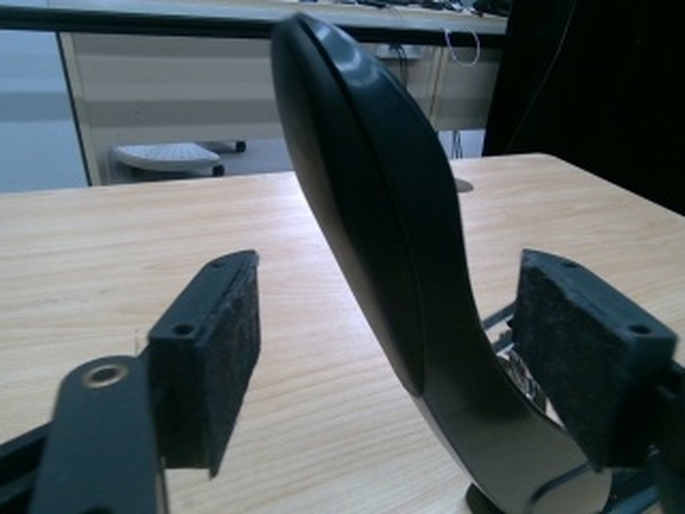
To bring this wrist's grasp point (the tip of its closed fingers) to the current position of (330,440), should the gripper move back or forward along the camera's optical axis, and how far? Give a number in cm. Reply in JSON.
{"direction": "forward", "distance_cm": 15.3}

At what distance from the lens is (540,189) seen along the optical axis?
630 millimetres

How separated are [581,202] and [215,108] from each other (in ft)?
3.932

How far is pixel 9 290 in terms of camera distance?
0.352 m

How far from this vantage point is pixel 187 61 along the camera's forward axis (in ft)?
4.448

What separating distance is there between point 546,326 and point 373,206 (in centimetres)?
4.2

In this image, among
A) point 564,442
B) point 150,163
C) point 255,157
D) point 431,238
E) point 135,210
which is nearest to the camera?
point 431,238

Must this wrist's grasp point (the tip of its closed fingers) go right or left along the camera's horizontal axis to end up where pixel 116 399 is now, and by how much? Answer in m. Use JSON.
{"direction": "left", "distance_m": 0.038}

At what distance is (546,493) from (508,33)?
1504 mm

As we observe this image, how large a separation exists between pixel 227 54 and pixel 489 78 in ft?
3.154

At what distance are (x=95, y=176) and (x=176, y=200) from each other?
106.5 centimetres

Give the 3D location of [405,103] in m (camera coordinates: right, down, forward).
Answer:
(0.009, -0.022, 0.068)

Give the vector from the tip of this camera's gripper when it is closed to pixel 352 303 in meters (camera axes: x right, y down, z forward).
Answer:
(-0.001, 0.030, 0.263)

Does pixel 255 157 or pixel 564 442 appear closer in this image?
pixel 564 442

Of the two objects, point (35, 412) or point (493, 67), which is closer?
point (35, 412)

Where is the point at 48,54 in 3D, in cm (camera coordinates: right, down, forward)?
(-74.3, -51.1, 116.2)

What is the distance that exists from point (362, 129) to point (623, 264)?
0.495m

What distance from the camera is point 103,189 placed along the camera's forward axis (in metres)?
0.512

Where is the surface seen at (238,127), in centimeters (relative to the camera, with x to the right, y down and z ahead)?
(-34.6, -43.2, 154.7)

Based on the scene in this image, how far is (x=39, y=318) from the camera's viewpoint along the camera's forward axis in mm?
329

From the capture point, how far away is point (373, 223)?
8.8cm

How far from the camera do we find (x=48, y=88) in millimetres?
1200

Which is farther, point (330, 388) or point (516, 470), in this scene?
point (330, 388)

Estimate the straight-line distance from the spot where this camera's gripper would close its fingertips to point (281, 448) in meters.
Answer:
0.181

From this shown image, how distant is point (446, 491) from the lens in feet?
0.805

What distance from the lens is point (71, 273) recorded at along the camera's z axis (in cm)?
37.6

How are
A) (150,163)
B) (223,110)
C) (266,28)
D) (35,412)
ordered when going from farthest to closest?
(150,163), (223,110), (266,28), (35,412)
